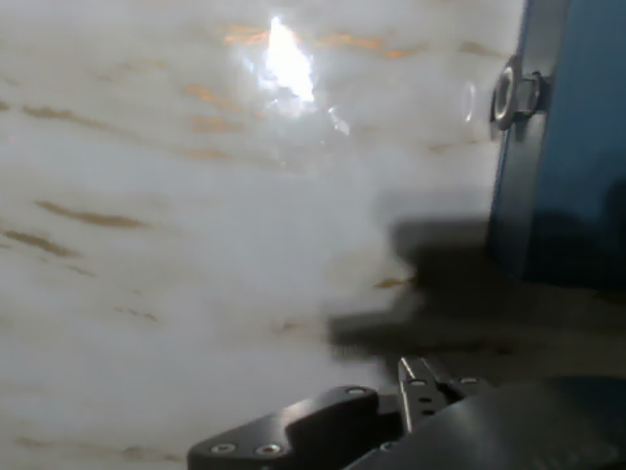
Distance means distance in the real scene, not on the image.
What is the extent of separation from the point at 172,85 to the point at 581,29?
23.7 centimetres

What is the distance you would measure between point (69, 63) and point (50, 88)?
0.020 m

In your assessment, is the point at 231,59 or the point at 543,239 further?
the point at 231,59

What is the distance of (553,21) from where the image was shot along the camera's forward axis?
30.7 centimetres

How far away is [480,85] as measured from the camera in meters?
0.370

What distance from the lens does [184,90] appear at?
376 mm

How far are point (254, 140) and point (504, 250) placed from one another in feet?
0.553

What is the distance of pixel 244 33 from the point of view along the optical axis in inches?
14.54

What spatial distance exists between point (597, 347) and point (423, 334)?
116 mm

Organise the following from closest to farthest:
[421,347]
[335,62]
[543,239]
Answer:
[543,239] → [335,62] → [421,347]

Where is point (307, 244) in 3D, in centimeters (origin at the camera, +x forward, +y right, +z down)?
(38.9, -0.4, 0.6)

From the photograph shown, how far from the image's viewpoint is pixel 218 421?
40.8 cm

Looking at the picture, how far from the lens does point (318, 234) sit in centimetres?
38.7

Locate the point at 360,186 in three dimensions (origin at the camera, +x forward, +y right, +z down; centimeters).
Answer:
(38.2, 3.1, -3.2)

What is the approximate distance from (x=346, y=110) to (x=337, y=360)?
0.546ft

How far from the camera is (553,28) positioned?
306mm

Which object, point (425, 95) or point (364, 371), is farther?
point (364, 371)

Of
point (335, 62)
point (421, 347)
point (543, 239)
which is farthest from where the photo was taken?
point (421, 347)

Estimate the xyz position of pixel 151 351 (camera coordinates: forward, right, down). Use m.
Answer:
(0.403, -0.109, 0.079)

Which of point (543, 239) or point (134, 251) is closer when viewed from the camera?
point (543, 239)

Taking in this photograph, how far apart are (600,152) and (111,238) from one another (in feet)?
0.978

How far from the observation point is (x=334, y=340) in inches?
15.64

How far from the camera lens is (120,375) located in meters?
0.406
